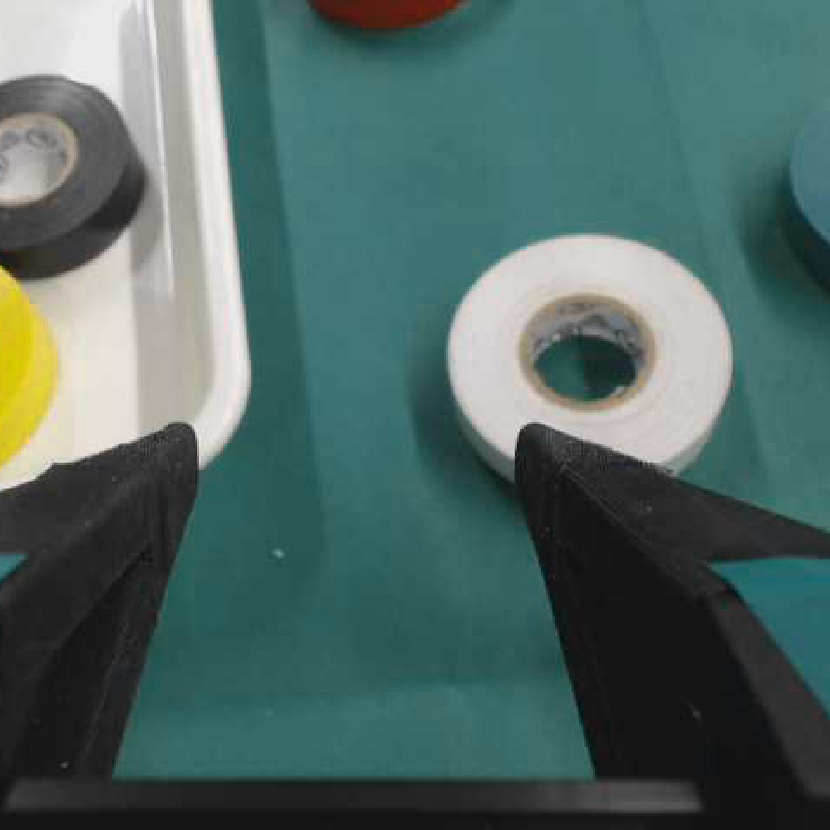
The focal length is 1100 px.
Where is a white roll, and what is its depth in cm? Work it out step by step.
Pixel: (616, 289)
Edges: (448, 360), (730, 351)
Size in the image = √((730 - 448)² + (360 - 351)²) = 282 px
Actual size ≈ 7.6 cm
Distance = focal length × actual size / size in the image = 1100 × 7.6 / 282 = 29.6 cm
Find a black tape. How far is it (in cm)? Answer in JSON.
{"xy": [51, 234], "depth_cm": 34.4}
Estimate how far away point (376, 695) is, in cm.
28.8
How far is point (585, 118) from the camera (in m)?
0.359
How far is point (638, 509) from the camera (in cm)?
11.8
